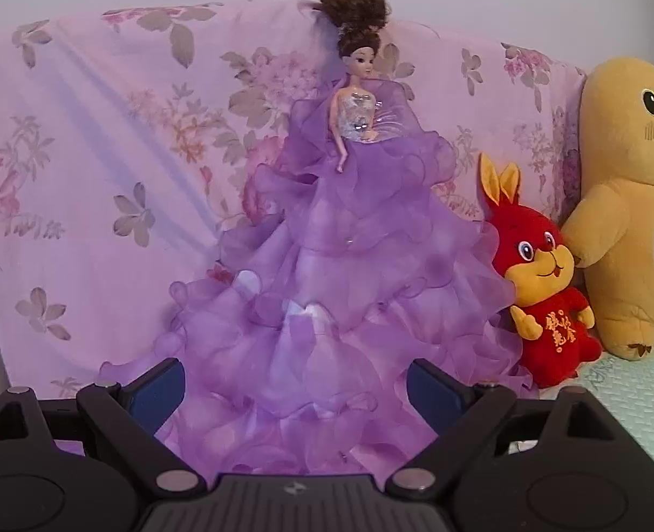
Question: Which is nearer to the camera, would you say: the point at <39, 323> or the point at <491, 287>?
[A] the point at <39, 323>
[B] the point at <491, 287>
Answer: A

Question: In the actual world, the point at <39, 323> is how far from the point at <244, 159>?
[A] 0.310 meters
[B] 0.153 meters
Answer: A

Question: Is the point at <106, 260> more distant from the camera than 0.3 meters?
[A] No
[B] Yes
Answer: B

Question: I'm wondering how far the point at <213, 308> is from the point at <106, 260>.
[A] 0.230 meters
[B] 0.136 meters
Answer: B

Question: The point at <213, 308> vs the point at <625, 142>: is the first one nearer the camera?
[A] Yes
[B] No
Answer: A

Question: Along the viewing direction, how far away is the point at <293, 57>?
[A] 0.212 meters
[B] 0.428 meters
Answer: B

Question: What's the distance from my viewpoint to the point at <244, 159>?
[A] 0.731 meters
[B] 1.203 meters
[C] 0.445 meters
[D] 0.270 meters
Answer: C

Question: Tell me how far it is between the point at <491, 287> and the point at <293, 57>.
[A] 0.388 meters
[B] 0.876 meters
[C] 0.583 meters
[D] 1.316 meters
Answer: A

